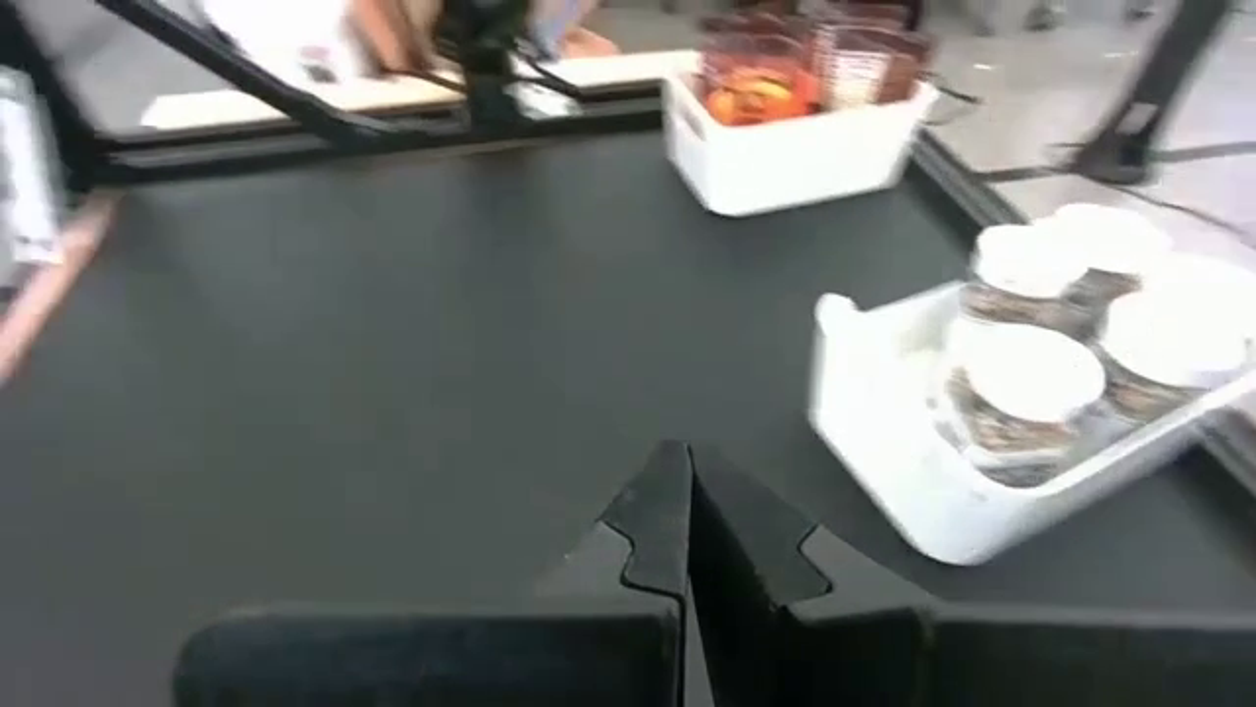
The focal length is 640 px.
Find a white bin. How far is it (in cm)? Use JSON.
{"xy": [817, 158], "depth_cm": 52.1}
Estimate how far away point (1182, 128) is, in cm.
221.1
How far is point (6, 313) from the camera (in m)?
0.458
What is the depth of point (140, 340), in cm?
43.9
